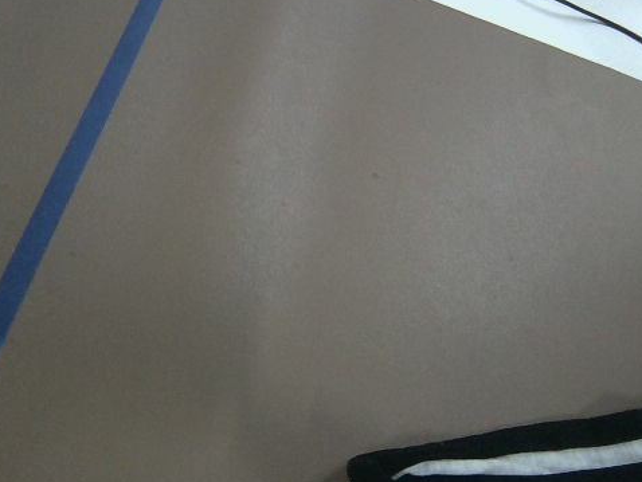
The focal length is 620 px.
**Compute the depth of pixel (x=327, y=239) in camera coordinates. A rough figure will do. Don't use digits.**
two hundred sixty-two millimetres

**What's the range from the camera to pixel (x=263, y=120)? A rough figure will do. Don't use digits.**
two hundred seventy-six millimetres

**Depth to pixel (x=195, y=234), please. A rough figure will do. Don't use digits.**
two hundred forty-seven millimetres

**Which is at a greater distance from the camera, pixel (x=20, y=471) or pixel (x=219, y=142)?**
pixel (x=219, y=142)

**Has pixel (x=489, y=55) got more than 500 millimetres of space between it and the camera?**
no

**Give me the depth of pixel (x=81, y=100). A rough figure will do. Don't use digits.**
two hundred fifty-seven millimetres

